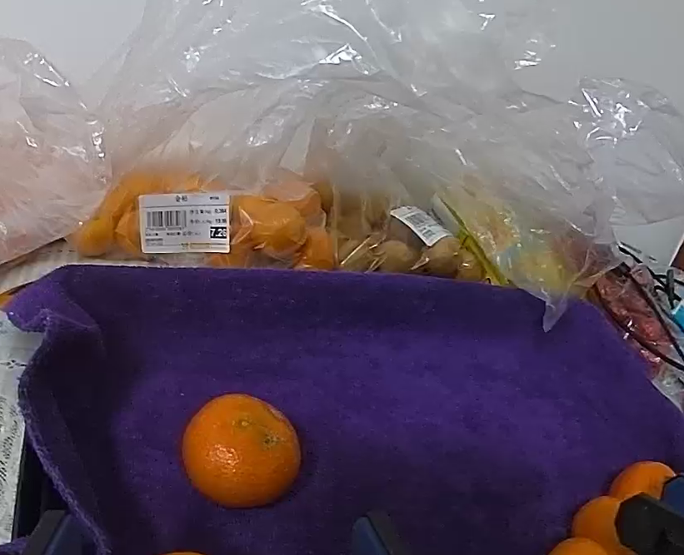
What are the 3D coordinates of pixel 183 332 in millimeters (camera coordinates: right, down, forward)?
(-76, 26, 237)

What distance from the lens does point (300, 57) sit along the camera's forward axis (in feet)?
0.51

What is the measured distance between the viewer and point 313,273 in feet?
0.87

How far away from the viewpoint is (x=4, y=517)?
0.459 ft

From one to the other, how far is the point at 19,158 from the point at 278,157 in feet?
0.47

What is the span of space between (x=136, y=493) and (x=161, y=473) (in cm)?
1.4

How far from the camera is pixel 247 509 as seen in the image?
0.17m

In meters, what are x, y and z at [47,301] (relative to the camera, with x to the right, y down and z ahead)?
(-0.119, 0.006, 0.185)

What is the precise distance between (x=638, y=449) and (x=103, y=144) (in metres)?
0.32

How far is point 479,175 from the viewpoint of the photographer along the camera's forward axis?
28.5cm

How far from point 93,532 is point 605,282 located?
405 millimetres

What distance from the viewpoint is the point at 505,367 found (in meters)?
0.30

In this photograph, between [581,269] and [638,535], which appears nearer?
[638,535]

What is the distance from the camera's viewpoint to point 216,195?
29.8cm

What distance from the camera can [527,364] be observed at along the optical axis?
30.6 cm

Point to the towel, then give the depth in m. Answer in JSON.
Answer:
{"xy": [390, 363], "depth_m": 0.271}

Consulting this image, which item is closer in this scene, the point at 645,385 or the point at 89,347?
the point at 89,347

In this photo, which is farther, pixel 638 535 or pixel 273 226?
pixel 273 226
